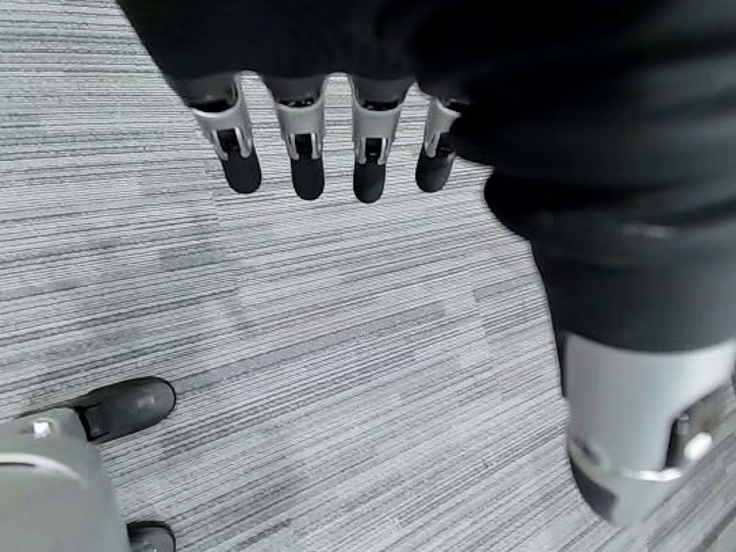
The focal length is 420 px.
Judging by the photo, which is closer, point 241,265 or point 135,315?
point 135,315

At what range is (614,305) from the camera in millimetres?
65

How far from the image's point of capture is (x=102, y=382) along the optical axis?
545 millimetres

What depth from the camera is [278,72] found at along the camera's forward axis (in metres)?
0.090

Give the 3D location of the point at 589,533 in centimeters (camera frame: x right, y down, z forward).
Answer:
(47.8, 55.8, 90.0)

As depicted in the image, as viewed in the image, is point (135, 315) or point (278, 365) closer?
point (135, 315)

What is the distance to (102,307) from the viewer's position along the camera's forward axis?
1.836 feet

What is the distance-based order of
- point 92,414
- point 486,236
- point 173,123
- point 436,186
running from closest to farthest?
1. point 436,186
2. point 92,414
3. point 173,123
4. point 486,236

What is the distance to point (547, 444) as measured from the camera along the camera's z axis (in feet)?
2.898

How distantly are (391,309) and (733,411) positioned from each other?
1218 millimetres

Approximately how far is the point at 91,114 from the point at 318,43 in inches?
26.04

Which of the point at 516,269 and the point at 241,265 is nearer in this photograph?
the point at 241,265

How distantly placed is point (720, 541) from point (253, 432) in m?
1.338

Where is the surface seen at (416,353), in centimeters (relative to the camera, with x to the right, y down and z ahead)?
(8.7, 14.3, 76.6)

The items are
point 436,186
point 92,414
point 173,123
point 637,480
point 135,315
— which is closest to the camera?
point 637,480

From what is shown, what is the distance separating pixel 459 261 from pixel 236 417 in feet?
1.648

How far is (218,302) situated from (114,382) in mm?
166

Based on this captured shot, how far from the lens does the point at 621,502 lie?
0.068 m

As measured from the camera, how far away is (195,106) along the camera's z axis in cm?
11.5

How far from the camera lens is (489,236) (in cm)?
89.5

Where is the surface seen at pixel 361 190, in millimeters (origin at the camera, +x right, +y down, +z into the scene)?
(-3, -39, 191)

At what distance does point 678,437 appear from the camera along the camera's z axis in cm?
5.6

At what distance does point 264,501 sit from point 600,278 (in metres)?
0.662
